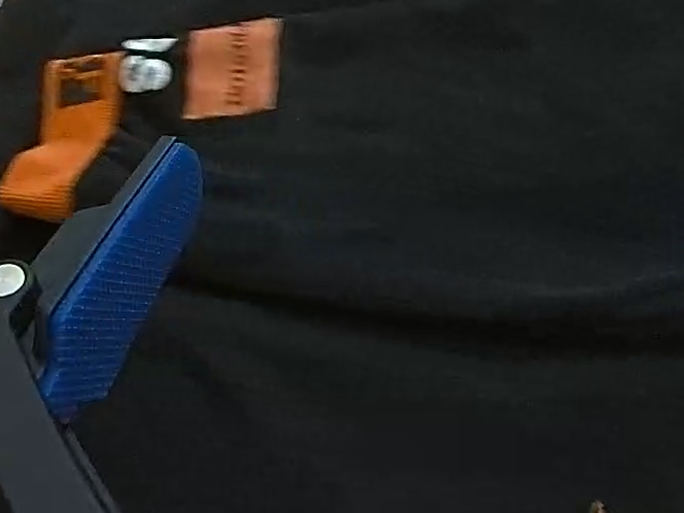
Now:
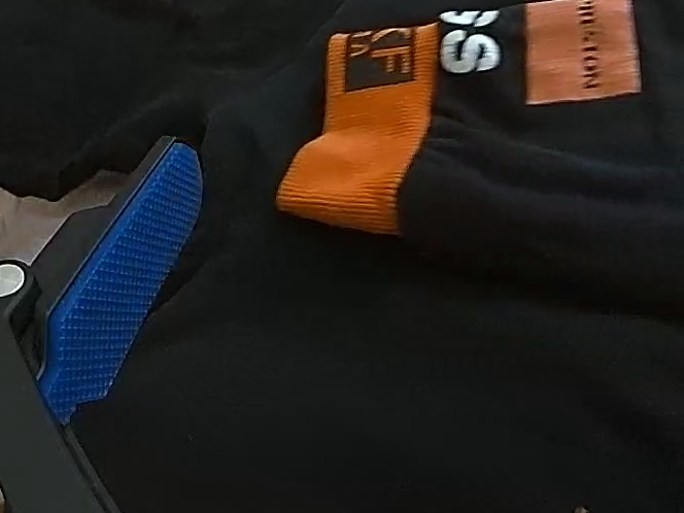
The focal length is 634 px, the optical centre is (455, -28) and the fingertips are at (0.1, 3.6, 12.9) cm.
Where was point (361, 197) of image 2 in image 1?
[48, 195]
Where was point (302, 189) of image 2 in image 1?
[13, 189]
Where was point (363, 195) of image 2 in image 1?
[49, 193]
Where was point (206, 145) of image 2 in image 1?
out of view
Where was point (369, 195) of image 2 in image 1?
[53, 193]
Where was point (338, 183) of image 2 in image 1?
[37, 184]
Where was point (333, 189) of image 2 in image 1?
[33, 189]
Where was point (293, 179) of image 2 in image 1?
[8, 182]
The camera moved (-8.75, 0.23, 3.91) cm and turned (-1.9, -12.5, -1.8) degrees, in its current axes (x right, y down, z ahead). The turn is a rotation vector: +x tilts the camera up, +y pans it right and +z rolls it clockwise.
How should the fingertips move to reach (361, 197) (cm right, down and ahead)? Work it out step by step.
Same point in image 1: (48, 195)
Lens distortion: too large to triangulate
Depth: about 20.3 cm
Right of the camera: about -3.2 cm
Down from the camera: about 7.6 cm
Offset = (right, down, depth) - fingertips = (-3.2, 7.6, 20.3) - (0.1, 3.6, 12.9) = (-3.3, 4.0, 7.4) cm
Would closing now pinch that exact spot? no
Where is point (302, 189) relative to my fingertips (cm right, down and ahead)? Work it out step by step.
Same point in image 1: (13, 189)
Lens distortion: too large to triangulate
Depth: about 21.1 cm
Right of the camera: about -5.4 cm
Down from the camera: about 7.7 cm
Offset = (right, down, depth) - fingertips = (-5.4, 7.7, 21.1) - (0.1, 3.6, 12.9) = (-5.5, 4.1, 8.2) cm
Would closing now pinch that exact spot? no
